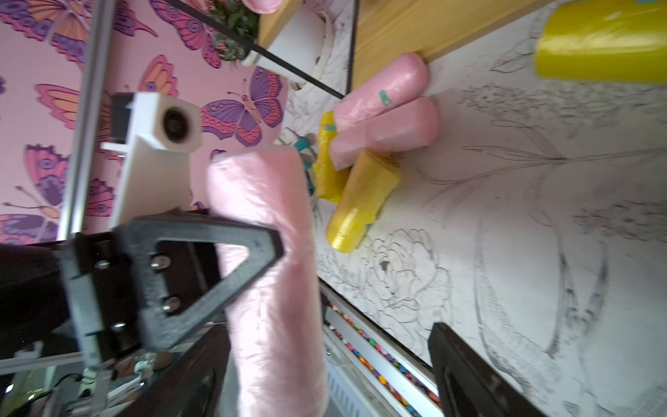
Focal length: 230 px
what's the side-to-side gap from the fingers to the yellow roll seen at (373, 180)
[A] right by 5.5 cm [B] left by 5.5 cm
A

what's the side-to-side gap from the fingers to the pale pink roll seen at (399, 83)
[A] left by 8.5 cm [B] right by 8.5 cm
B

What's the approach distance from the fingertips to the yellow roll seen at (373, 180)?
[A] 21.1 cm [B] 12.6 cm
A

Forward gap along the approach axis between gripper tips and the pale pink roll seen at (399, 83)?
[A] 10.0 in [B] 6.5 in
A

